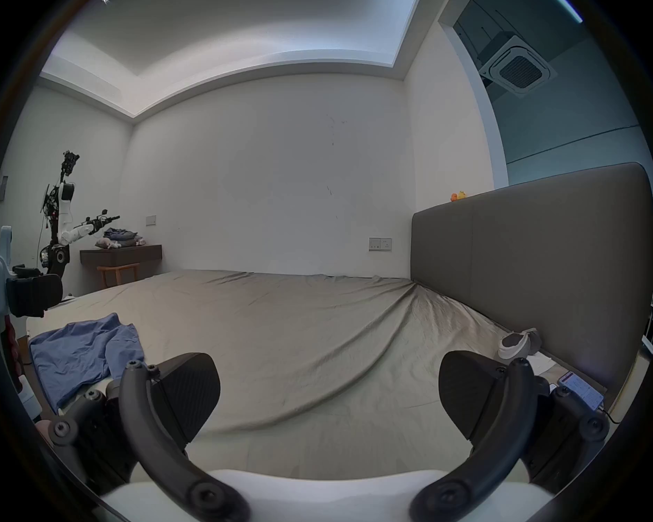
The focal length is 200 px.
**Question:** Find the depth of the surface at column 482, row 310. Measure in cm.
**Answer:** 60.1 cm.

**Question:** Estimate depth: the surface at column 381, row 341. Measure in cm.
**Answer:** 51.5 cm.

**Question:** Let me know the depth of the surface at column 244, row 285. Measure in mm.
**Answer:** 1094 mm.

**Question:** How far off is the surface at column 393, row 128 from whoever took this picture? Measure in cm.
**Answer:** 132.2 cm.

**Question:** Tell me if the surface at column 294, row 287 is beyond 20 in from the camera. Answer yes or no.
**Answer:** Yes.

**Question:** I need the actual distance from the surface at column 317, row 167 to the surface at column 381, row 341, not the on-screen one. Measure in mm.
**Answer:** 1293 mm.

